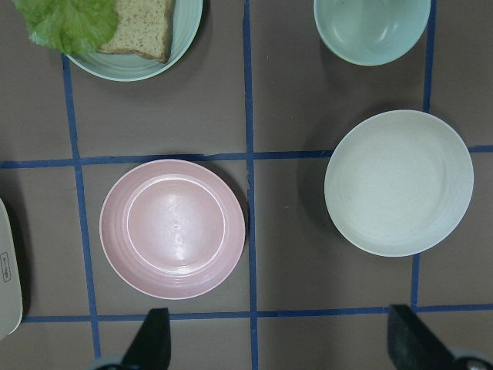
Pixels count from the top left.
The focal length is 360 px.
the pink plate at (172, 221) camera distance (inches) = 20.2
